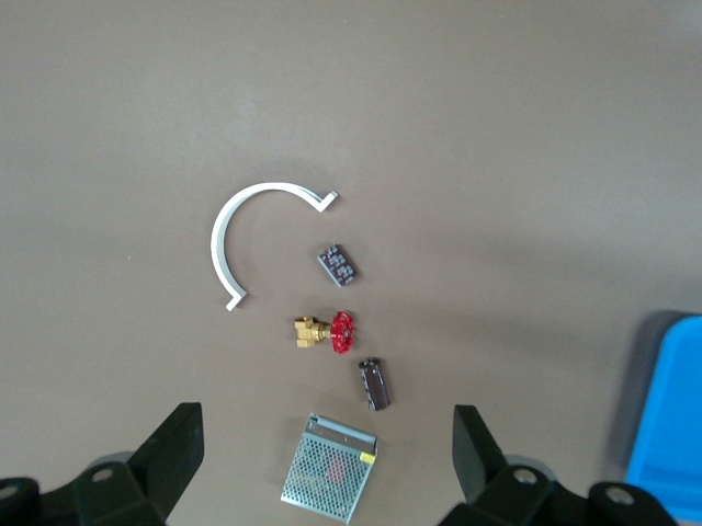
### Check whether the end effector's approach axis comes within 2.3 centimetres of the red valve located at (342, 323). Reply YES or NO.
NO

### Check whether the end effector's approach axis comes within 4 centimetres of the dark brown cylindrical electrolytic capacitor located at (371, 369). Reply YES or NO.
NO

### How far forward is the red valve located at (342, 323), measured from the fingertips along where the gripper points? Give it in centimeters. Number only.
35.2

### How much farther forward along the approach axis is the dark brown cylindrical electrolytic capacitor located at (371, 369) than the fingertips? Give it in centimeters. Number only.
36.7

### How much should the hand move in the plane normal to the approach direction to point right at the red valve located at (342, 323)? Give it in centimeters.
left: 0.5, then down: 3.7

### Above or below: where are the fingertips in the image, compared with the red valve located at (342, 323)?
below

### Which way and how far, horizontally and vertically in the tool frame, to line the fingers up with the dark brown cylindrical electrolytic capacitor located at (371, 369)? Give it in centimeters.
right: 3.1, then down: 10.0

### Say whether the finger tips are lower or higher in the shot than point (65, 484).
higher

